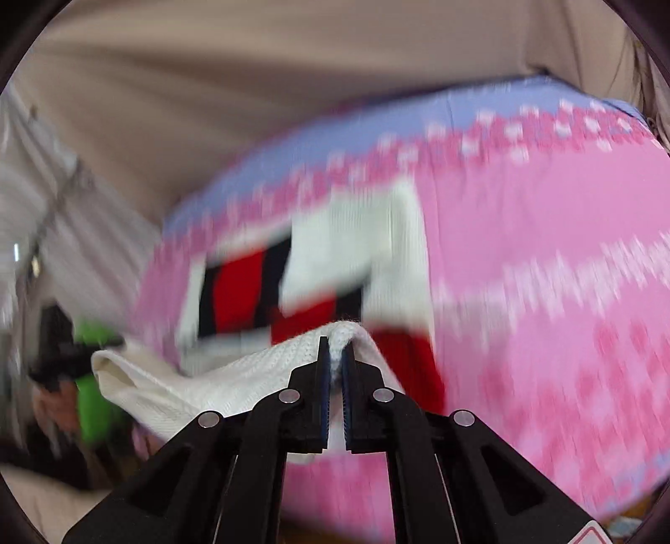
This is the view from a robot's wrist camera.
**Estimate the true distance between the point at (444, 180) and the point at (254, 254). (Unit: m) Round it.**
Somewhere around 0.35 m.

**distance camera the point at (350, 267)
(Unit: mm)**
It's roughly 354 mm from the lens.

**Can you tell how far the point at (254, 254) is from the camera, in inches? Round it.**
Depth: 18 in.

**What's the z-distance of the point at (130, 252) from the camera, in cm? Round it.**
Roughly 67 cm from the viewpoint.

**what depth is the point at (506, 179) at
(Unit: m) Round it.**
That's 0.29 m.

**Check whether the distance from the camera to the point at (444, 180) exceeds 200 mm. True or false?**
true

